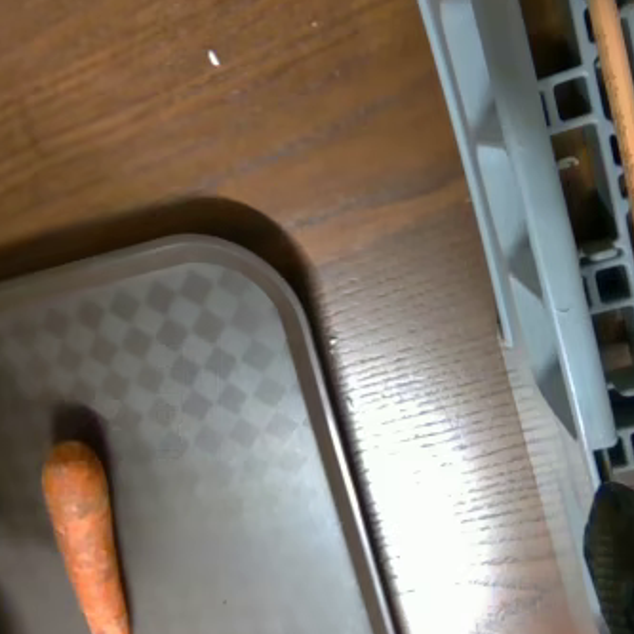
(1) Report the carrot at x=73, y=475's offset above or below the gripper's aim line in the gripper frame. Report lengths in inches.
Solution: You'd move 4.4 in down.
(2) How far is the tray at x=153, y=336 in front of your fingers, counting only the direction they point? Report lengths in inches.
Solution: 7.0 in from the fingertips.
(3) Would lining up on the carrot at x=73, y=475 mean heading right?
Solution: no
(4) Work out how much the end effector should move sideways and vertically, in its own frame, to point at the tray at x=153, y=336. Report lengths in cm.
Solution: You'd move 5.5 cm left and 5.4 cm down.
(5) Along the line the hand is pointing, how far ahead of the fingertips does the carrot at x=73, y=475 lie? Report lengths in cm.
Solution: 15.1 cm ahead.
